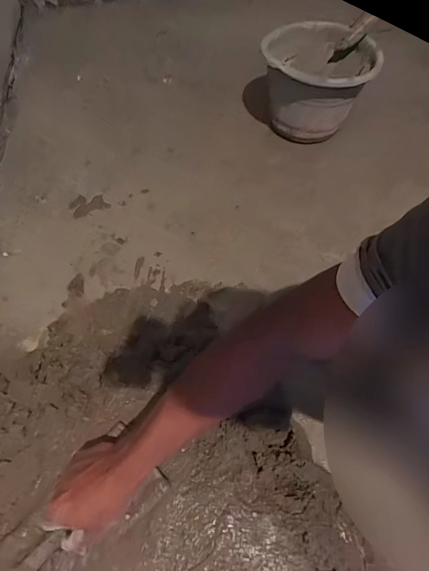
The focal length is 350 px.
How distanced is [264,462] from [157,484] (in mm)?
157

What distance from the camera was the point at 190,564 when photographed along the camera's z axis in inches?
17.84

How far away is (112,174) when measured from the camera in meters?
1.022

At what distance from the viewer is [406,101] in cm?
87.3

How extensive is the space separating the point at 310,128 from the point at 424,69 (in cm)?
28.7

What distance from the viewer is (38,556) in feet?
1.446

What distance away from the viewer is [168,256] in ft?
2.473

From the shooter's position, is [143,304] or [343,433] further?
[143,304]

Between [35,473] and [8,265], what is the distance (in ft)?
1.459

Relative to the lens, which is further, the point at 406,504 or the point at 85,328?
the point at 85,328

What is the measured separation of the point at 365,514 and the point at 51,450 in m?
0.471

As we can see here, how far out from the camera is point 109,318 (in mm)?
679

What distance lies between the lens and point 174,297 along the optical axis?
0.695 meters

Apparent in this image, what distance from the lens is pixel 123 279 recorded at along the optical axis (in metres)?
0.725

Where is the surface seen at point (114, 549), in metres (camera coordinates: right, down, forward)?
(-0.131, 0.345, 0.453)

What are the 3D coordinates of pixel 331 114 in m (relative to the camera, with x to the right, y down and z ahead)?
(0.273, -0.400, 0.811)

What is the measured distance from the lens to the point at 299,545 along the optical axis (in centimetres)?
46.4

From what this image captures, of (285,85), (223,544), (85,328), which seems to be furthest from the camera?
(285,85)

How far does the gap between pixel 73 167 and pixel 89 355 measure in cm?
61.1

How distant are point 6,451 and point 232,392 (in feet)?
1.245

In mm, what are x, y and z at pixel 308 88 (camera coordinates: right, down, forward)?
(201, -421, 739)

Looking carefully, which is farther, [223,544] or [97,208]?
[97,208]

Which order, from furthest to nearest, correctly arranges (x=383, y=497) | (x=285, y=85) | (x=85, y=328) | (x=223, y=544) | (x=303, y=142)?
1. (x=303, y=142)
2. (x=285, y=85)
3. (x=85, y=328)
4. (x=383, y=497)
5. (x=223, y=544)
